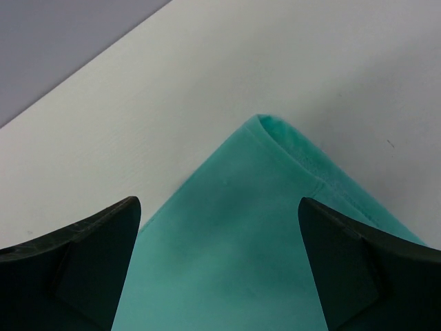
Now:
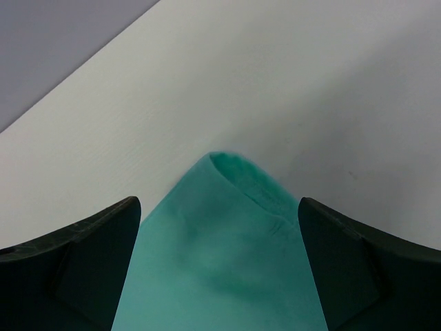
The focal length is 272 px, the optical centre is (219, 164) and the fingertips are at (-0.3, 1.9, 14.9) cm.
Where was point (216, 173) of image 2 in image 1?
[263, 133]
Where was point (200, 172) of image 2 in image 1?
[246, 133]
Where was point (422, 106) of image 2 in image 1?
out of view
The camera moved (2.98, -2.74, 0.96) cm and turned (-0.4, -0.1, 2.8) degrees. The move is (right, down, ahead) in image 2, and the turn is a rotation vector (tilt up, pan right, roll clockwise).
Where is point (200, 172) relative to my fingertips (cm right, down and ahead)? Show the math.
In image 1: (246, 133)
Lens distortion: small
With the camera's turn undone = (246, 133) rotated by (0.4, 0.1, -2.8) degrees = (245, 130)
Disparity in x = 245 − 200 = 45 px
Pixels from centre = 245 − 219 = 26 px
Depth = (focal length × move right − pixels from centre × move ahead) / disparity = (272 × 2.98 − 26 × 0.96) / 45 = (810.56 − 24.96) / 45 = 785.6 / 45 = 17.5 cm
Right of the camera = (x − centre x) × depth / focal length = (200 − 219) × 17.5 / 272 = -1.2 cm
Down from the camera = (y − centre y) × depth / focal length = (172 − 164) × 17.5 / 272 = 0.5 cm
Offset = (right, down, depth) − fingertips = (-1.2, 0.5, 17.5) − (-0.3, 1.9, 14.9) = (-0.9, -1.4, 2.6) cm
Between the fingers? no
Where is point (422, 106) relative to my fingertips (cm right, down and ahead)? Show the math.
In image 1: out of view, so can't triangulate
Depth by eye ≈ 16.1 cm
Right of the camera ≈ 12.2 cm
Down from the camera ≈ -3.5 cm
Offset = (right, down, depth) − fingertips = (12.2, -3.5, 16.1) − (-0.3, 1.9, 14.9) = (12.5, -5.4, 1.2) cm
Between the fingers? no
